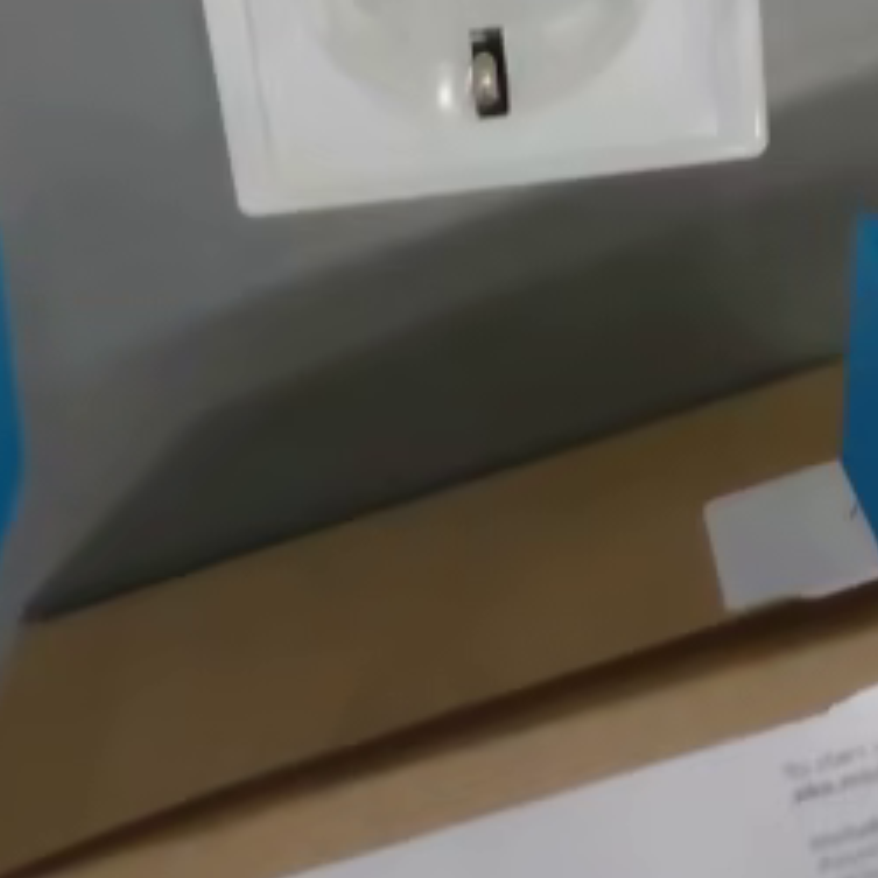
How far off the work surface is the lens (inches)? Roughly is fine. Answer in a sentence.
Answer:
The camera is at 11 inches.
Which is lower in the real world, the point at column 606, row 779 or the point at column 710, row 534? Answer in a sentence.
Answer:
The point at column 710, row 534 is lower.
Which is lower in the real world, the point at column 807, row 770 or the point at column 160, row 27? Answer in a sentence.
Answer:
It's the point at column 160, row 27.
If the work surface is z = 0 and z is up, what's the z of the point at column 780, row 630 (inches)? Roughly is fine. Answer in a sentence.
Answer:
It's 2 inches up.
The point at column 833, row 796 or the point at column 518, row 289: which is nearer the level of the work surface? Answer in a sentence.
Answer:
The point at column 518, row 289 is lower.
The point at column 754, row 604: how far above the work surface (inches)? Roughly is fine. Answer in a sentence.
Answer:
It's 2 inches up.
